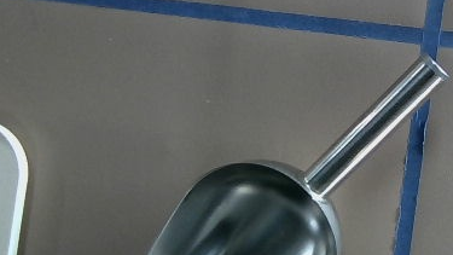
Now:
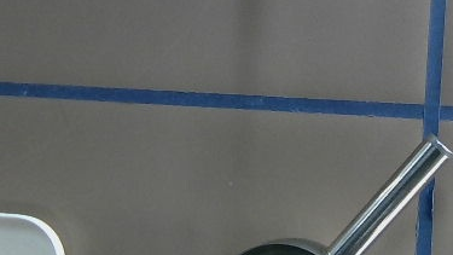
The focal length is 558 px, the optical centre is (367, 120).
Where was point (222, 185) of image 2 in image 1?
[199, 102]
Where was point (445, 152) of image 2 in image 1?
[440, 74]
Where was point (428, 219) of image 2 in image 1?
[418, 153]
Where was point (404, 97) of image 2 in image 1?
[401, 18]
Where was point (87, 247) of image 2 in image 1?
[52, 159]
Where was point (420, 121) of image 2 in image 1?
[418, 46]
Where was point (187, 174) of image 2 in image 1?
[162, 88]
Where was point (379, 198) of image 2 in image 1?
[364, 121]
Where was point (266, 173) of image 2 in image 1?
[246, 92]
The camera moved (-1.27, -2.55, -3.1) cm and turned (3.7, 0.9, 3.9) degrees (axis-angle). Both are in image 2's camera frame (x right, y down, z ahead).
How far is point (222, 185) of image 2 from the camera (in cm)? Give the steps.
Match in image 1: (199, 102)
Lens distortion: small
Without the rotation = (199, 102) rotated by (-3.7, -0.9, -3.9) degrees = (190, 150)
Disparity in y = 150 − 185 = -35 px
Pixels from centre = 150 − 120 = 30 px
Depth = (focal length × move down − pixels from centre × move ahead) ÷ disparity = (558 × (-2.55) − 30 × (-3.1)) ÷ (-35) = (-1422.9 − (-93)) ÷ (-35) = -1329.9 ÷ (-35) = 38.0 cm
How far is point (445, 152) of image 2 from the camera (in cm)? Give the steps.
Match in image 1: (440, 74)
Lens distortion: small
Without the rotation = (440, 74) rotated by (-3.7, -0.9, -3.9) degrees = (429, 106)
Disparity in y = 106 − 152 = -46 px
Pixels from centre = 106 − 120 = -14 px
Depth = (focal length × move down − pixels from centre × move ahead) ÷ disparity = (558 × (-2.55) − (-14) × (-3.1)) ÷ (-46) = (-1422.9 − 43.4) ÷ (-46) = -1466.3 ÷ (-46) = 31.9 cm
